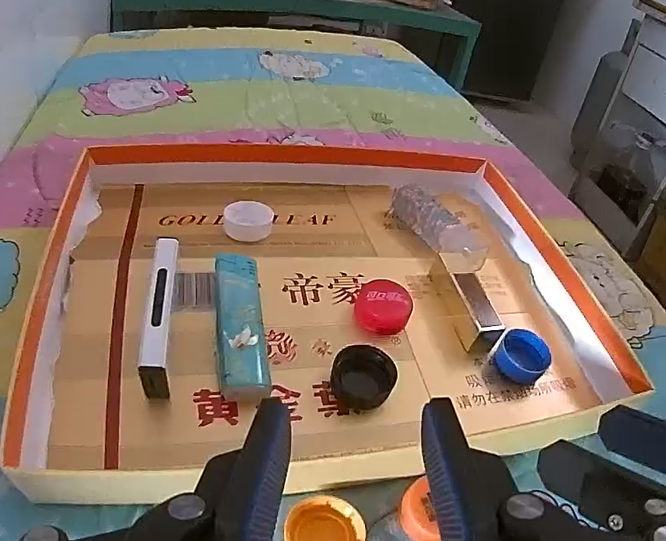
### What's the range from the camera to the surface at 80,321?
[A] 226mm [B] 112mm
A

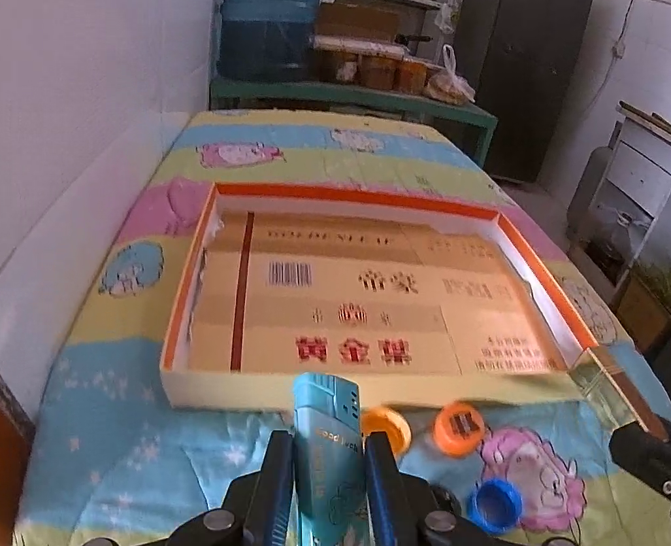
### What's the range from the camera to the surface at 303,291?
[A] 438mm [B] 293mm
B

